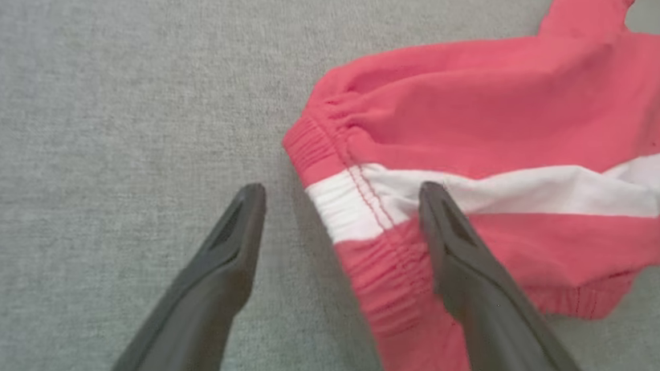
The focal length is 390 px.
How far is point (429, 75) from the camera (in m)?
0.144
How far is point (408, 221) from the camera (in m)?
0.109
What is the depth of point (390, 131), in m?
0.134
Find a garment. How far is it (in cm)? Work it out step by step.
Position in the image: (538, 120)
Edge pixels: (472, 41), (595, 317)
Size in pixels = sqrt((595 - 472)^2 + (317 - 41)^2) = 302 px
True size ≈ 12.6 cm
Distance = focal length * true size / size in pixels = 390 * 12.6 / 302 = 16.3 cm
